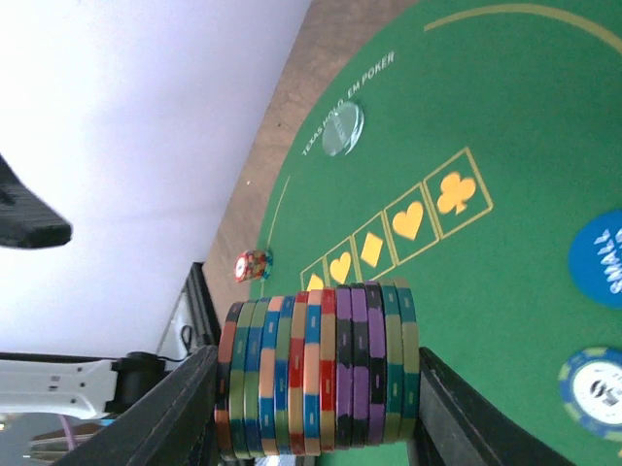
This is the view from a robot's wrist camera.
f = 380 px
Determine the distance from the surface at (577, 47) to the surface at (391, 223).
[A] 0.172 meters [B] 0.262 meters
A
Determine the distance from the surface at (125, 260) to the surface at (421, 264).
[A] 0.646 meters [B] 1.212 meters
A
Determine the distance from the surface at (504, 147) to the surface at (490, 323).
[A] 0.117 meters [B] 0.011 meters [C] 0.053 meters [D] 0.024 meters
A
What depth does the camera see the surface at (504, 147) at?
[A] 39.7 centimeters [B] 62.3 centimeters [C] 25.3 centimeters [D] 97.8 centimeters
C
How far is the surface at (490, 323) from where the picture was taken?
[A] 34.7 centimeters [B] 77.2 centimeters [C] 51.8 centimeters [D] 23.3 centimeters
D
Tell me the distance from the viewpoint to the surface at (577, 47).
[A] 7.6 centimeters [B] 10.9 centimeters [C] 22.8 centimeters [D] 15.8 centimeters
C
